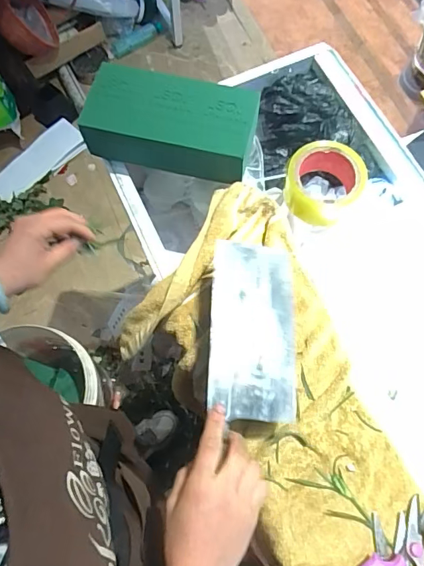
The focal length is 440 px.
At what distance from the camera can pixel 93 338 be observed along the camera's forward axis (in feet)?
4.39

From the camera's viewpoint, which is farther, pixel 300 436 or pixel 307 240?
pixel 307 240

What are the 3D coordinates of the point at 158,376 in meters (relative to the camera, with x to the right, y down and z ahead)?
(-0.153, 0.266, 1.268)

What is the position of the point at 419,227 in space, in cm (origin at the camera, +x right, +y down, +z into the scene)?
(28.6, -7.6, 61.2)

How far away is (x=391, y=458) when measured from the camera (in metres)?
0.51

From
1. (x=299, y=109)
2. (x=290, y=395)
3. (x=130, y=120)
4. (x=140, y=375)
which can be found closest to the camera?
(x=290, y=395)

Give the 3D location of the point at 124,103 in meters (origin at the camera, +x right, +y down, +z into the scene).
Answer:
(-0.118, -0.243, 0.600)

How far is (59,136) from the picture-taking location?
1525mm

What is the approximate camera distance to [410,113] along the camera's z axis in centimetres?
187.8

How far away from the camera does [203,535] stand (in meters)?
0.37

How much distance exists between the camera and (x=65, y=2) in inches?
63.65

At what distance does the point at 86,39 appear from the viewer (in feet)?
5.46

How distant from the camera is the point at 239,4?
1.80 m

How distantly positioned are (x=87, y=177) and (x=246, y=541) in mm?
1362

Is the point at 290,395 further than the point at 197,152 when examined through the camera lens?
No

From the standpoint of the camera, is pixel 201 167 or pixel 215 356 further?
pixel 201 167

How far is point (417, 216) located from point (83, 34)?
5.085 ft

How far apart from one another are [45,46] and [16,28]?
9.6 cm

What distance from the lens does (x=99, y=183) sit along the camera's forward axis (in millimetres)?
1522

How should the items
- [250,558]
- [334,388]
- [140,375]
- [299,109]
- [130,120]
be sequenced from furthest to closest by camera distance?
[140,375] → [250,558] → [299,109] → [130,120] → [334,388]

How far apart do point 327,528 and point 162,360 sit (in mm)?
865

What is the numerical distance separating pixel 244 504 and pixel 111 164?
0.48 meters

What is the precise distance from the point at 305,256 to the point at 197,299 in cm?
17.1
